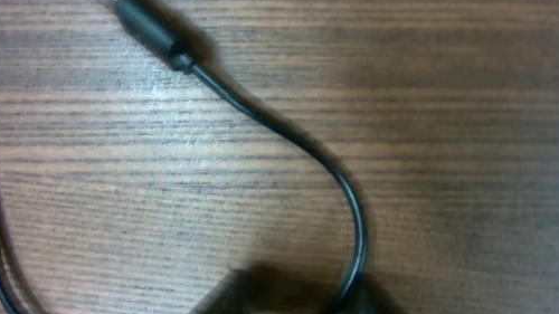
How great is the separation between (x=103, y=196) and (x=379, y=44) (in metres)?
0.087

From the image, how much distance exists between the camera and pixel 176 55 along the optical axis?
0.093m

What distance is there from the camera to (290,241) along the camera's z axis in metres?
0.100

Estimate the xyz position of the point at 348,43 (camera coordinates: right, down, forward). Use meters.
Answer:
(0.018, -0.029, 0.093)

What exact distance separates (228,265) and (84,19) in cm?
7.8

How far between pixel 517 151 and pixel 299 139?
0.057 meters

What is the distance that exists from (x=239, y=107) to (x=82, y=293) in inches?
2.86

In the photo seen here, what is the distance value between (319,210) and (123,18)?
7.0 cm

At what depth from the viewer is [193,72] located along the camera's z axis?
0.096m

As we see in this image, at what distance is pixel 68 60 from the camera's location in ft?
0.338

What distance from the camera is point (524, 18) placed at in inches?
3.41

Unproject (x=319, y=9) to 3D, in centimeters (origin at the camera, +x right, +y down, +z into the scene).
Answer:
(1.0, -3.8, 9.3)

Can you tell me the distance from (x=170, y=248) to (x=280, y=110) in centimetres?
5.0

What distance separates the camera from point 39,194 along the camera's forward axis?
108 millimetres

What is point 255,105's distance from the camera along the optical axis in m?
0.098

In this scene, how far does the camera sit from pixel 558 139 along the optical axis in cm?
8.8

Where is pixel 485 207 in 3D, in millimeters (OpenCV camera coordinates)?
(55, 13, 93)

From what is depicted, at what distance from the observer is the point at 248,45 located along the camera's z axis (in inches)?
3.79
